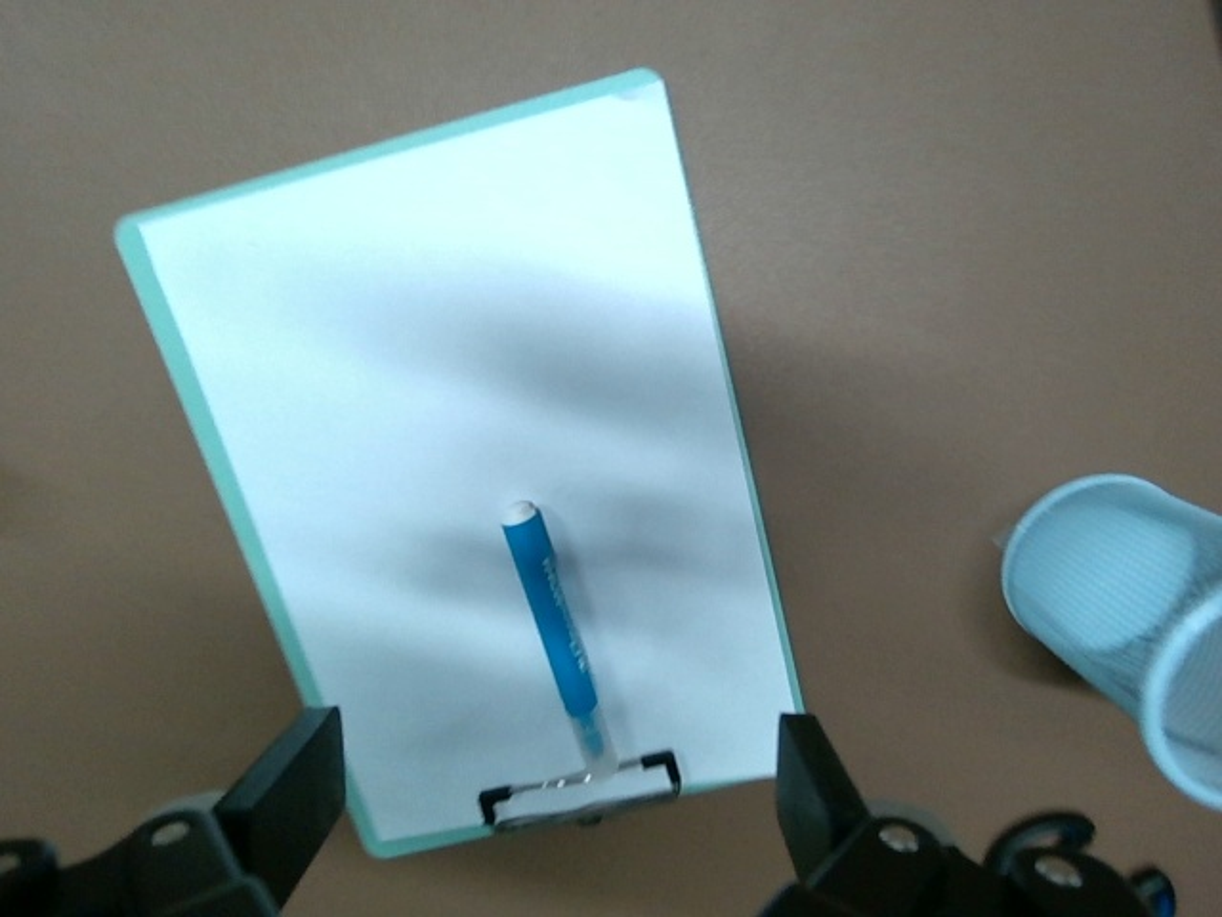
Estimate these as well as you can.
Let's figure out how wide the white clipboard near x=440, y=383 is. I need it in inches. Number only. 9
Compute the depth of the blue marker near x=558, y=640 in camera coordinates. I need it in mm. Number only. 315
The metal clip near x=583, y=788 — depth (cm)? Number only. 35
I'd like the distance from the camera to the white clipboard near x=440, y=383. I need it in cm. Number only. 30
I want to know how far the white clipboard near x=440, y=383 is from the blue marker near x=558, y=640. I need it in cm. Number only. 12
